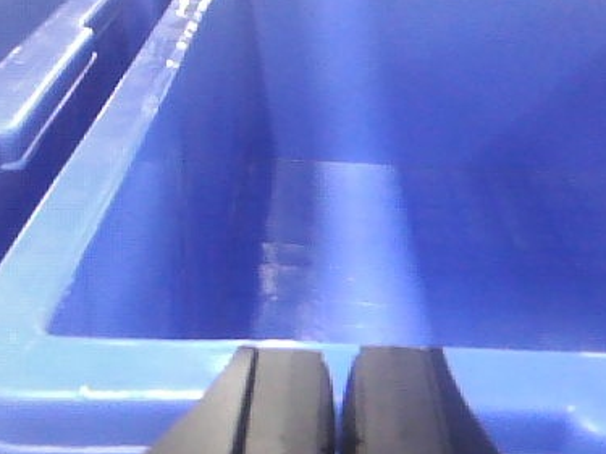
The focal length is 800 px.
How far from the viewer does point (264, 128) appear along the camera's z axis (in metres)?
0.596

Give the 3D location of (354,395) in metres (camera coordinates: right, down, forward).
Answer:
(0.007, 0.022, 0.103)

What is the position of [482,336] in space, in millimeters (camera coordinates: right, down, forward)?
(99, 61, 441)

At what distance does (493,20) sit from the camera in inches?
22.30

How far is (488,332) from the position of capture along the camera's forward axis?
44.4 cm

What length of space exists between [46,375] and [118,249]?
0.077m

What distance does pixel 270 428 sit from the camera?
0.096 meters

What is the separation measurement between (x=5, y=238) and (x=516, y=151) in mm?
440

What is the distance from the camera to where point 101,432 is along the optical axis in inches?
5.52

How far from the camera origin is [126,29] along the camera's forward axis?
459 mm

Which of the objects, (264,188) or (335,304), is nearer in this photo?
(335,304)

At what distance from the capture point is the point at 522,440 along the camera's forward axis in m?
0.141

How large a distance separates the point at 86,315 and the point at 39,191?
0.118 meters

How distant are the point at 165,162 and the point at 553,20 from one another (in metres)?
0.383

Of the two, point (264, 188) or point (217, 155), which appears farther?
point (264, 188)

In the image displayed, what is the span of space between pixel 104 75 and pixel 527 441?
31.2 cm

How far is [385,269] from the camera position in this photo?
494 millimetres

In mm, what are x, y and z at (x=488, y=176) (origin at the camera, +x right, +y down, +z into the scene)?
(141, -38, 608)

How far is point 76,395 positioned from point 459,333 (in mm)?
329

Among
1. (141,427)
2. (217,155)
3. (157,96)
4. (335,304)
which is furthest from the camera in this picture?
(335,304)

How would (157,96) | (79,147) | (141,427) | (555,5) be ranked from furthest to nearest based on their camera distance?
(555,5)
(157,96)
(79,147)
(141,427)

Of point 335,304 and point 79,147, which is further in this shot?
point 335,304

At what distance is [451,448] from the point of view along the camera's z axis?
9.1 centimetres
